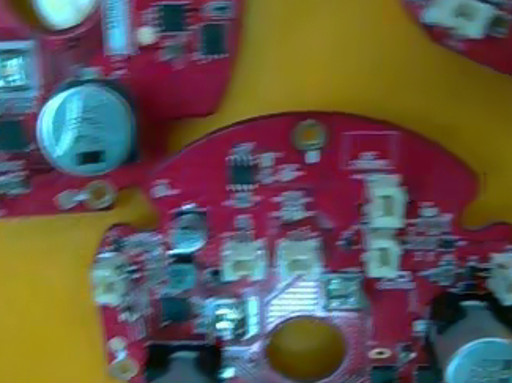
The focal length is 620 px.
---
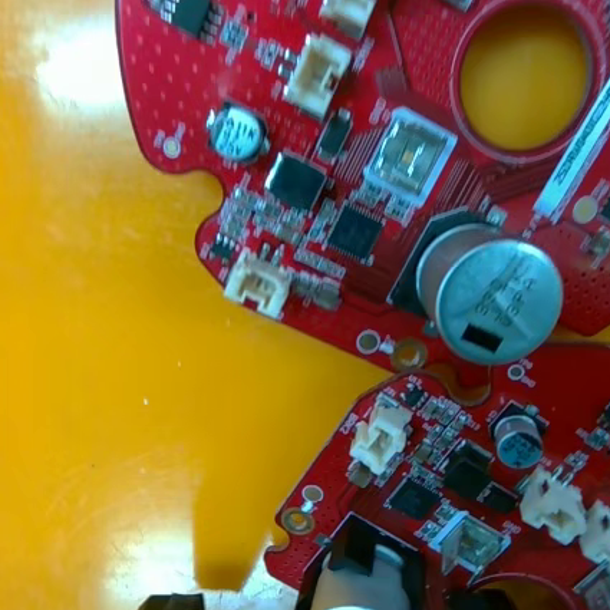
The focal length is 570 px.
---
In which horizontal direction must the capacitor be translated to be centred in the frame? Left
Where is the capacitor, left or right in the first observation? Left
